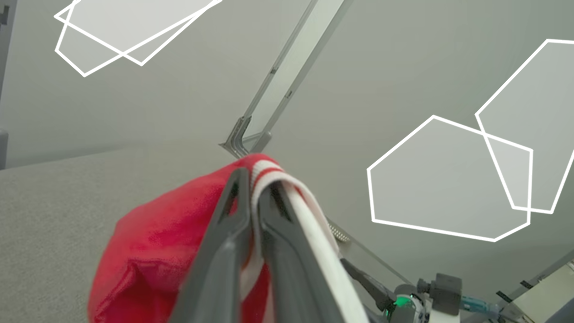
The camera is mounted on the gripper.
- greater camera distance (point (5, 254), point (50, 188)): point (50, 188)
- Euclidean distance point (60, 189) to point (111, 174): 8.3 centimetres
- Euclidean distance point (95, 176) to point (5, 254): 15.9 centimetres
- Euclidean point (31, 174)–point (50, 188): 2.7 centimetres
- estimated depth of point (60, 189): 34.1 centimetres
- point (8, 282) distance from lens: 24.3 centimetres
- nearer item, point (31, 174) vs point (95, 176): point (31, 174)
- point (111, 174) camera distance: 42.1 centimetres
